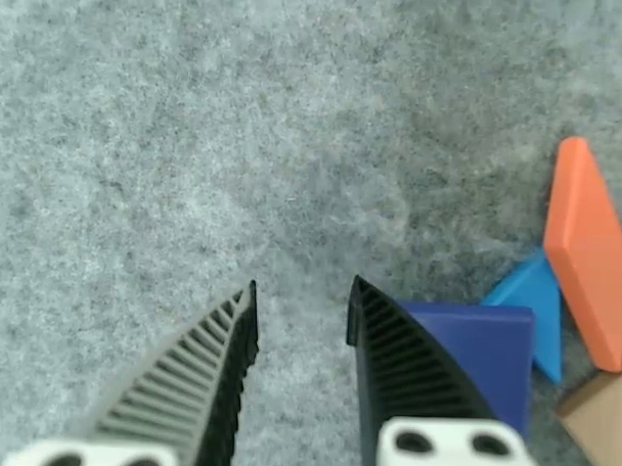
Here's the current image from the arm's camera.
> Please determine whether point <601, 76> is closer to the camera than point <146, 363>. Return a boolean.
false
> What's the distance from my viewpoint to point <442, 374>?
3.6 in
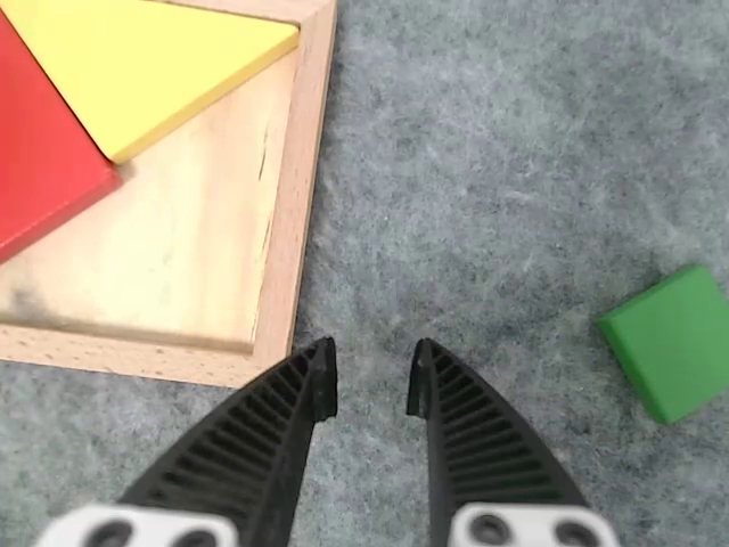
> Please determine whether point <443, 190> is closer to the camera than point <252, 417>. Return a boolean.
false
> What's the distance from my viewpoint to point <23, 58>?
6.2 in
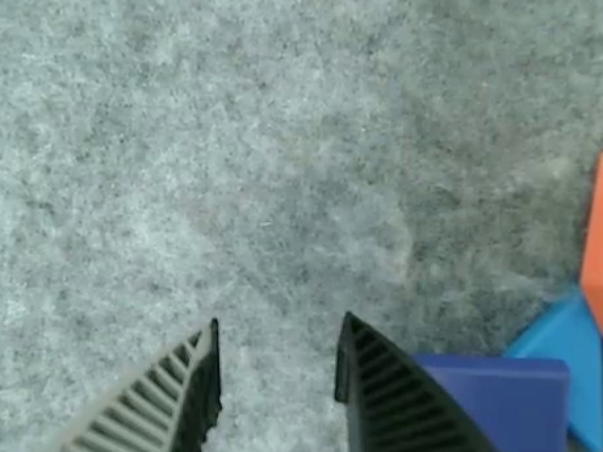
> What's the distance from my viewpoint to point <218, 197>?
5.9 in
